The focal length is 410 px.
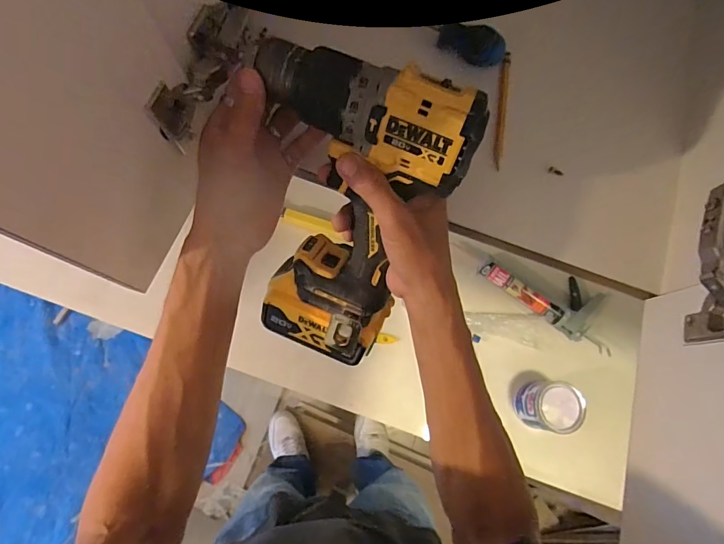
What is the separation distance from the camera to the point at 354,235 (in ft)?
1.135

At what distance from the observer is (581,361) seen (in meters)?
0.995

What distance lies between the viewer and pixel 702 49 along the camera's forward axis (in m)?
0.385

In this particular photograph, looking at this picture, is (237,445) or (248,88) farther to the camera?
(237,445)

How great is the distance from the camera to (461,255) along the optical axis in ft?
3.294

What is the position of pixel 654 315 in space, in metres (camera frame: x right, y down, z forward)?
(0.259, 0.038, 0.356)

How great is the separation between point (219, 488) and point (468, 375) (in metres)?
1.656

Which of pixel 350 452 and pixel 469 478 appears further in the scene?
pixel 350 452

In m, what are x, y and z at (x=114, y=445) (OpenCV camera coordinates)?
(-0.187, 0.131, 0.322)

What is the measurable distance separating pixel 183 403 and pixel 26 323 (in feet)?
6.345

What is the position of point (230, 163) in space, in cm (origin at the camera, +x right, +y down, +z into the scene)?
(-9.6, -8.0, 30.9)

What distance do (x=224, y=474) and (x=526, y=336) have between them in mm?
1341

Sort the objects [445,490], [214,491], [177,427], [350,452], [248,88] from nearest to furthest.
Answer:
[248,88]
[177,427]
[445,490]
[350,452]
[214,491]

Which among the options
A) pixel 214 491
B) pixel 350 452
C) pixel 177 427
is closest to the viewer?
pixel 177 427

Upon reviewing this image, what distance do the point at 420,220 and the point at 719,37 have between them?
347 millimetres

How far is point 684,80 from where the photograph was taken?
15.73 inches

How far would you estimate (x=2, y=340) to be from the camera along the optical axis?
1789 millimetres

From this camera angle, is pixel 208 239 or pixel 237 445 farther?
pixel 237 445

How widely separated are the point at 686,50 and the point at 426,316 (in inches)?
14.94

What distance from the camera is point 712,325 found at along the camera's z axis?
29.3 centimetres

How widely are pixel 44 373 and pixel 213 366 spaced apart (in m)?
1.910

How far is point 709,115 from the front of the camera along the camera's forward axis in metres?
0.379

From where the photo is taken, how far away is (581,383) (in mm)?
1007
